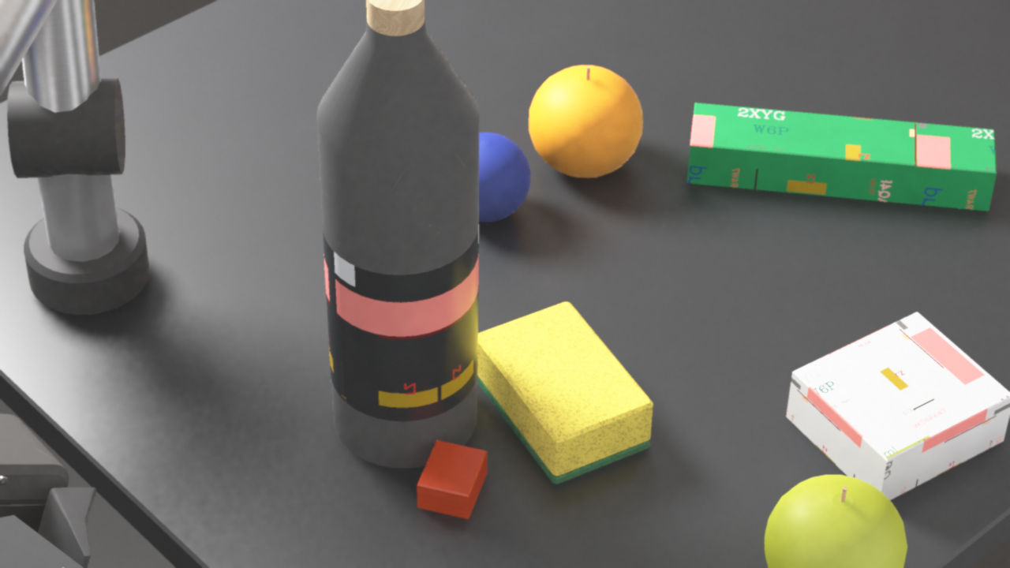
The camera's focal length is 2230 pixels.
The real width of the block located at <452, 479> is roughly 0.1 feet.
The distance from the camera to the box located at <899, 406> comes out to 4.3 feet.
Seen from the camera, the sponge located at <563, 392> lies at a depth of 4.3 feet.
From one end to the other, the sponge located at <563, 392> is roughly 0.4 feet.
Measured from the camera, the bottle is 4.0 feet away.
